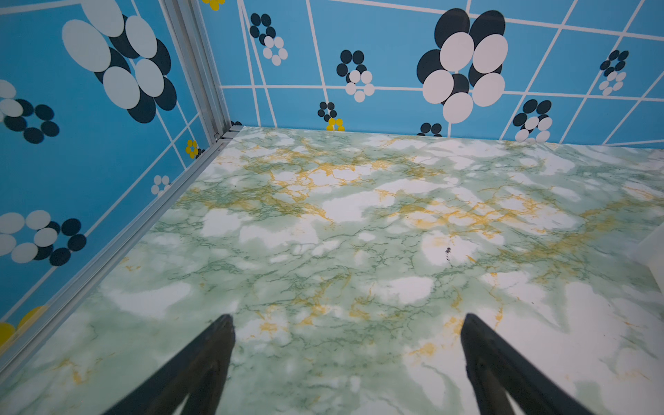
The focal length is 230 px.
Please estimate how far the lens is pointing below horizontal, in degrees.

42 deg

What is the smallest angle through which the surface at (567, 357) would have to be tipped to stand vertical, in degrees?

90 deg

